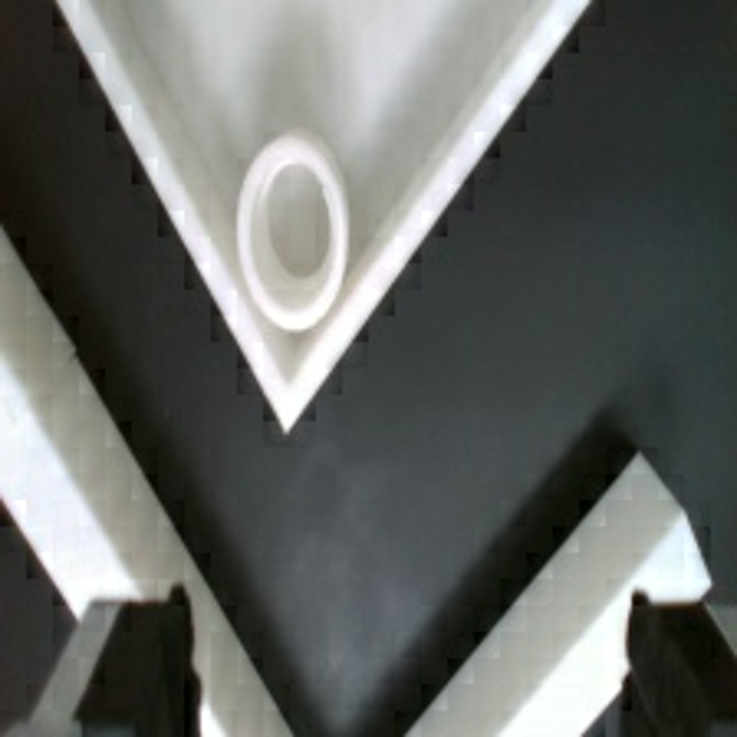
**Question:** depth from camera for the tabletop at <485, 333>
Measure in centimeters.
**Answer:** 19.2 centimeters

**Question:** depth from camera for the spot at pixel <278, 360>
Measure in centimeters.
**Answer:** 16.0 centimeters

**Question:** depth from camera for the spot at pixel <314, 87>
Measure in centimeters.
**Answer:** 17.2 centimeters

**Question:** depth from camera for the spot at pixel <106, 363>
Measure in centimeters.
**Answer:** 18.7 centimeters

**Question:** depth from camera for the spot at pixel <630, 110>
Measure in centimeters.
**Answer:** 18.2 centimeters

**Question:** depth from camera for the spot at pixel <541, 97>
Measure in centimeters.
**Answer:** 17.9 centimeters

